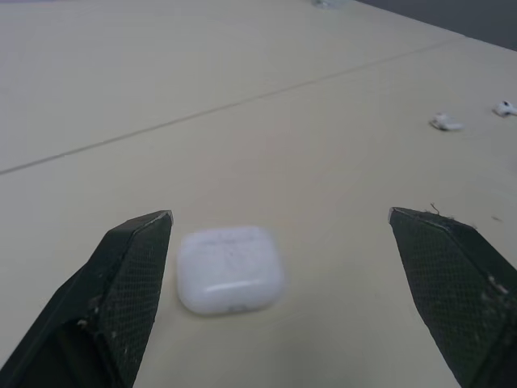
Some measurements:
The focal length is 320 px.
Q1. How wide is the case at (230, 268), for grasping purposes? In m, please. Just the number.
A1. 0.05

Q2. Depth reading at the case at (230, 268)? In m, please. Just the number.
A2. 0.16

